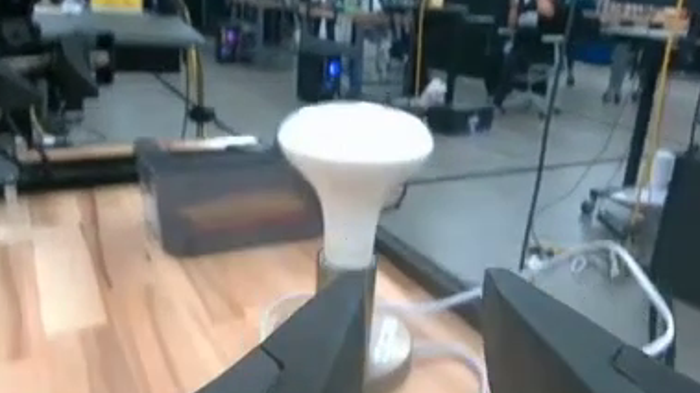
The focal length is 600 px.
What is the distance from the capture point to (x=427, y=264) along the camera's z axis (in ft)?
1.801

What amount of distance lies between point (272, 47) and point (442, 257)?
152.17 inches

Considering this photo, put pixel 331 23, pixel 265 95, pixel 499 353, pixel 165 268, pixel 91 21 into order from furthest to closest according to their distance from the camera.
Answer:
pixel 331 23 → pixel 265 95 → pixel 91 21 → pixel 165 268 → pixel 499 353

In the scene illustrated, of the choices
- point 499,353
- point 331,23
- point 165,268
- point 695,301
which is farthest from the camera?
point 331,23

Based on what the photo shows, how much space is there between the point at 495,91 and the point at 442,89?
1.536ft

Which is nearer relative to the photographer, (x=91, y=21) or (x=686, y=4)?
(x=91, y=21)

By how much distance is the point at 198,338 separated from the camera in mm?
439

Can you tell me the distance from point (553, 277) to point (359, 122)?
2.410 metres

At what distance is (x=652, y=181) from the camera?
2783mm

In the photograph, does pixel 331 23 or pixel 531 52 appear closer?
pixel 531 52

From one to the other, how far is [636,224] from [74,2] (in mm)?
2456

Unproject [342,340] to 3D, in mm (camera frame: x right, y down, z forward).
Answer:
(-1, 18, 75)

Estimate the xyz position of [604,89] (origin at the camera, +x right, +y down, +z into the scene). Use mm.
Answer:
(2671, -1119, 6130)

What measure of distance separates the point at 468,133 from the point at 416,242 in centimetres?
230.5

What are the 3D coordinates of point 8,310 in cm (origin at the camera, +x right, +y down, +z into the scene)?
(-25.5, 8.6, 45.5)

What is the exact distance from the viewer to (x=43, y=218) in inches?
24.47

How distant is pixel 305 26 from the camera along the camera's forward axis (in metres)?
5.726

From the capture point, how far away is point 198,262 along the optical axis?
1.809 ft

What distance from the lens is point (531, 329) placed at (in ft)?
0.265

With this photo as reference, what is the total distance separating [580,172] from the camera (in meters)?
3.980

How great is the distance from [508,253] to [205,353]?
8.181 ft

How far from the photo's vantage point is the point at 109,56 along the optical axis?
23.26 inches

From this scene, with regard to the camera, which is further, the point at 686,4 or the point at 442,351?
the point at 686,4
